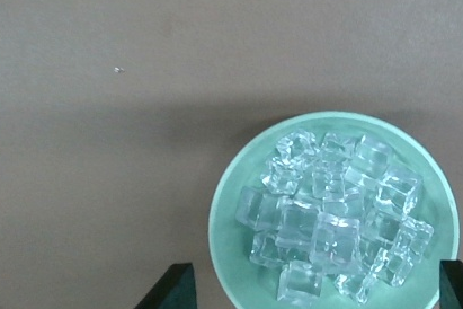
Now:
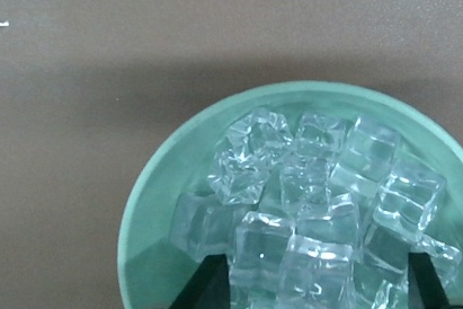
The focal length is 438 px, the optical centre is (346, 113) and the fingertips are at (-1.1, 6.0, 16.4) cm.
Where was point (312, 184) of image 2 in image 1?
[333, 179]
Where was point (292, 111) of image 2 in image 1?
[319, 130]
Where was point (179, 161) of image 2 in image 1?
[244, 165]
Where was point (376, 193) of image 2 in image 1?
[376, 187]
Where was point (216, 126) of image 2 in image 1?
[269, 141]
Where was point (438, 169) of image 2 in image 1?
[418, 171]
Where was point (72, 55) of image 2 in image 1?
[167, 92]
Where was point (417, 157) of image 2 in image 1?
[403, 163]
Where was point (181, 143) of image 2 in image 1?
[250, 152]
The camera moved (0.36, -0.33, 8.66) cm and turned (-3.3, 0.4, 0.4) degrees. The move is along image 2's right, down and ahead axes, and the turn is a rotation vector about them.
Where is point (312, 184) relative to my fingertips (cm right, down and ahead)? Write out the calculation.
Same point in image 1: (333, 179)
Lens distortion: small
With the camera's turn undone = (333, 179) rotated by (3.3, -0.4, -0.4) degrees = (330, 154)
Disparity in y = 154 − 184 = -30 px
Pixels from centre = 154 − 113 = 41 px
Depth = (focal length × move down − pixels from centre × move ahead) / disparity = (438 × (-0.33) − 41 × 8.66) / (-30) = (-144.54 − 355.06) / (-30) = -499.6 / (-30) = 16.7 cm
Right of the camera = (x − centre x) × depth / focal length = (312 − 346) × 16.7 / 438 = -1.3 cm
Down from the camera = (y − centre y) × depth / focal length = (184 − 113) × 16.7 / 438 = 2.7 cm
From the fingertips = (right, down, depth) − fingertips = (-1.3, 2.7, 16.7) − (-1.1, 6.0, 16.4) = (-0.2, -3.3, 0.3) cm
Would the fingertips close on that exact spot? no
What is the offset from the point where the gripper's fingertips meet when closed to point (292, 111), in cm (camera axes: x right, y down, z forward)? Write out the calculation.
Same point in image 1: (319, 130)
Lens distortion: small
With the camera's turn undone = (319, 130) rotated by (3.3, -0.4, -0.4) degrees = (316, 105)
Disparity in x = 316 − 292 = 24 px
Pixels from centre = 316 − 346 = -30 px
Depth = (focal length × move right − pixels from centre × move ahead) / disparity = (438 × 0.36 − (-30) × 8.66) / 24 = (157.68 − (-259.8)) / 24 = 417.48 / 24 = 17.4 cm
Right of the camera = (x − centre x) × depth / focal length = (292 − 346) × 17.4 / 438 = -2.1 cm
Down from the camera = (y − centre y) × depth / focal length = (111 − 113) × 17.4 / 438 = -0.1 cm
From the fingertips = (right, down, depth) − fingertips = (-2.1, -0.1, 17.4) − (-1.1, 6.0, 16.4) = (-1.0, -6.1, 1.0) cm
Would the fingertips close on that exact spot? no
